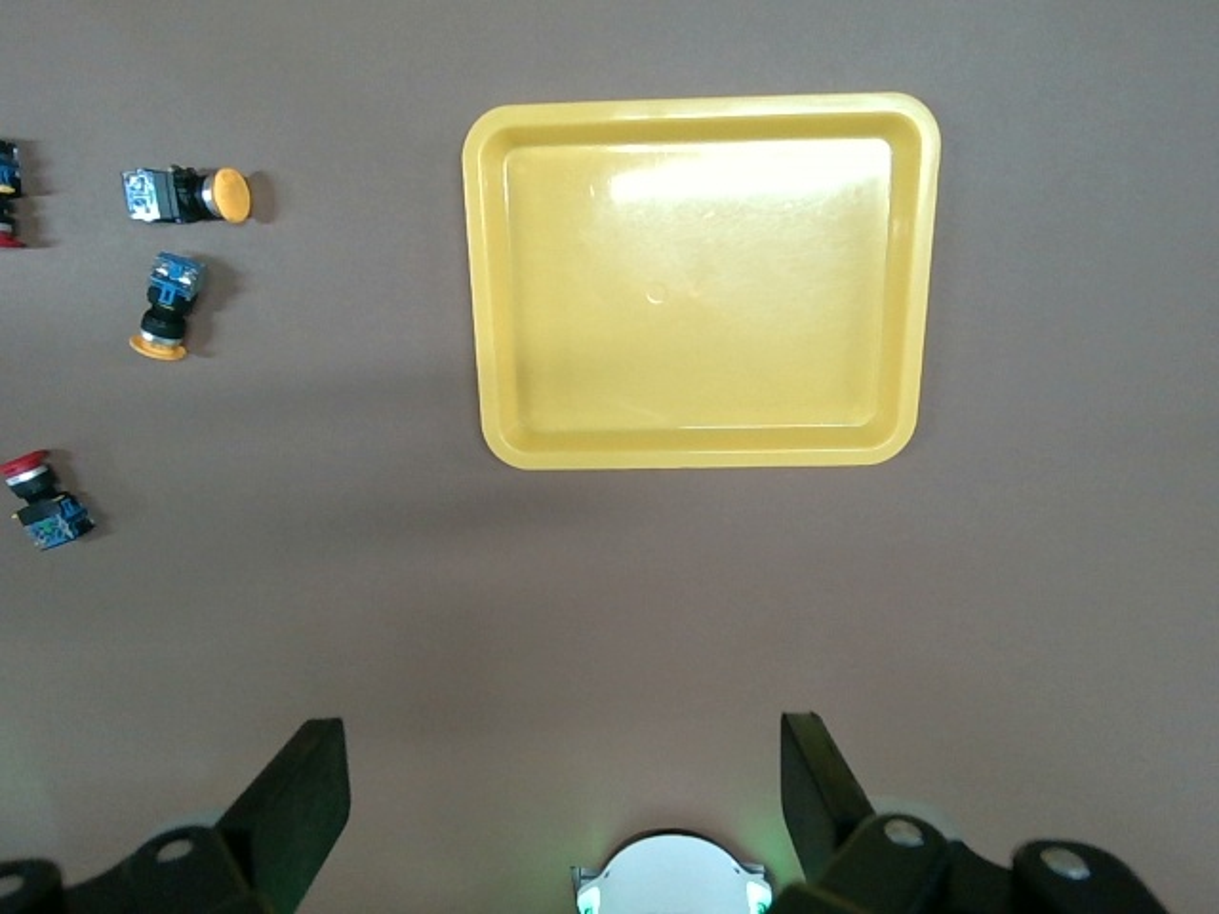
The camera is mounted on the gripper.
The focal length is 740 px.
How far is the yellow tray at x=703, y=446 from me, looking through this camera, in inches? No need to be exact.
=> around 23 inches
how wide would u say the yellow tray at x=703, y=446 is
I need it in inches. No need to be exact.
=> around 13 inches
